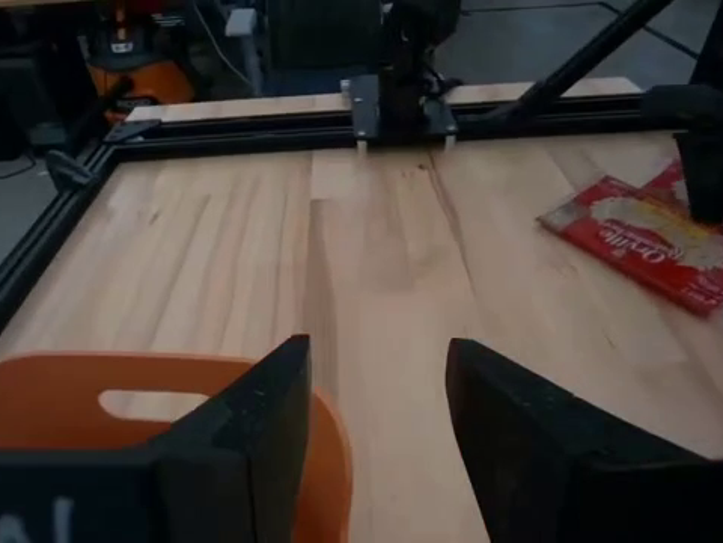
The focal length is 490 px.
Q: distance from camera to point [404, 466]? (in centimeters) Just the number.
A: 28.2
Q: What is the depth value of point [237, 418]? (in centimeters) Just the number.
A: 6.6
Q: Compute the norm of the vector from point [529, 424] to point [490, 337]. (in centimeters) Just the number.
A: 30.0
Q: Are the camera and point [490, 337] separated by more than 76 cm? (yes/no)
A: no
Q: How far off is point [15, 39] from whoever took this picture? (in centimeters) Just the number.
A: 234.3
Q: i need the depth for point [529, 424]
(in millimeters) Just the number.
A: 69
